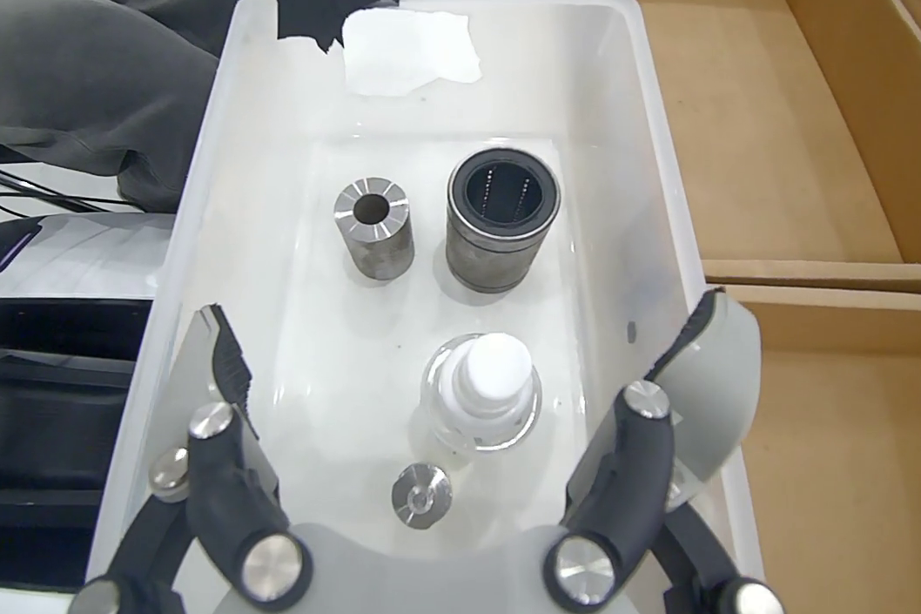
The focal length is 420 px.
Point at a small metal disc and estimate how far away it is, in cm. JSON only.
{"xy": [422, 495], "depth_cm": 16.5}
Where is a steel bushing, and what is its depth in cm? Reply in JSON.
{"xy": [374, 227], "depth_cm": 20.8}
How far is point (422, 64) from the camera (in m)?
0.237
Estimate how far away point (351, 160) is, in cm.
28.4
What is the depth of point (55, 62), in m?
0.378
